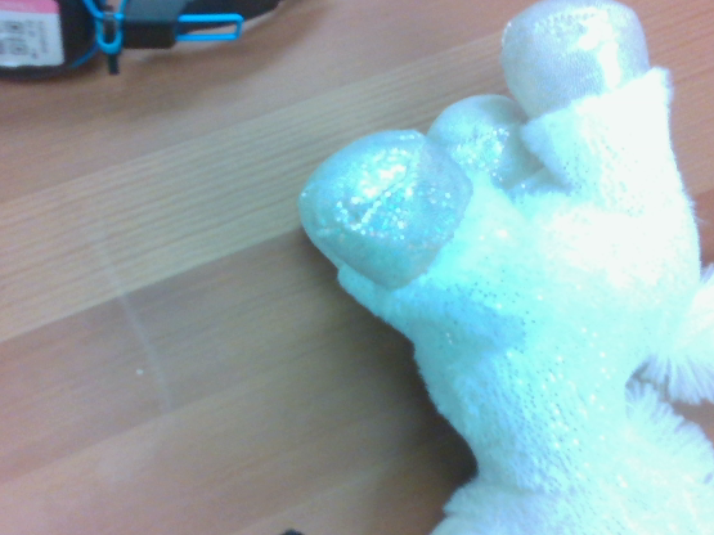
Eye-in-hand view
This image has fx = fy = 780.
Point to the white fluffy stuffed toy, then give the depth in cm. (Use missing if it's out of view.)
(546, 356), 21 centimetres
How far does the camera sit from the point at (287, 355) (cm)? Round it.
~27 centimetres
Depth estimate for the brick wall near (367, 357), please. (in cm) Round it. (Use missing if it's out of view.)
missing
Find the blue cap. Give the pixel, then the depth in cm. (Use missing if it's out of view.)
missing
